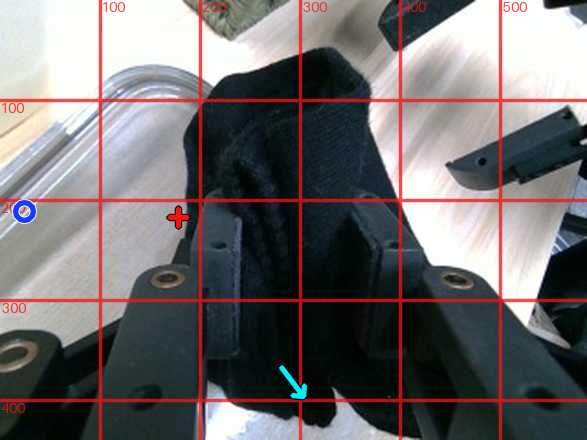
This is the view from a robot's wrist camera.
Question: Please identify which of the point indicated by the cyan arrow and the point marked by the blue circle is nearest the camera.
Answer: The point indicated by the cyan arrow.

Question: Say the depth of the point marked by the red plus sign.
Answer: ~14.7 cm.

